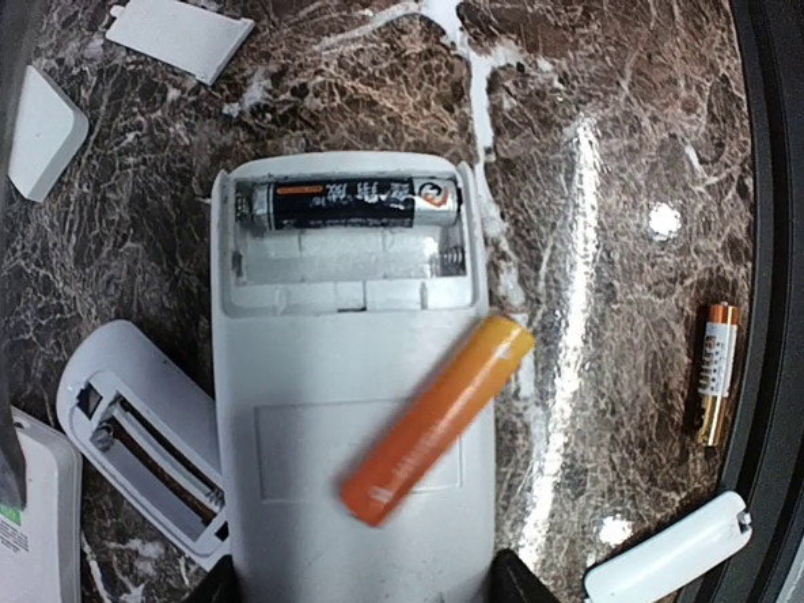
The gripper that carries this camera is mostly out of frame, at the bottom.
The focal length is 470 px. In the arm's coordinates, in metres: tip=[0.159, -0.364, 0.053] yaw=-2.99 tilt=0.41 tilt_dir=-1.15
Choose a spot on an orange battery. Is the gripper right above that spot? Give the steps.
Orange battery: pixel (485, 363)
Where the gripper would land: (368, 574)
Gap right in the picture ≈ 0.022 m
Gap up in the picture ≈ 0.048 m
Picture right, in the arm's axes = (cos(yaw), sin(yaw)) = (cos(-2.99), sin(-2.99)) = (-0.989, -0.151)
Picture up, in the arm's axes = (-sin(yaw), cos(yaw)) = (0.151, -0.989)
Move = gap right × picture right + gap up × picture up = 0.022 × (-0.989, -0.151) + 0.048 × (0.151, -0.989) = (-0.015, -0.051) m
Goal = tip + move = (0.159, -0.364) + (-0.015, -0.051) = (0.144, -0.415) m
Distance to move = √((-0.015)² + (-0.051)²) = 0.053 m
Lined up (within 0.02 m)? 0.053 ≥ 0.02, so no
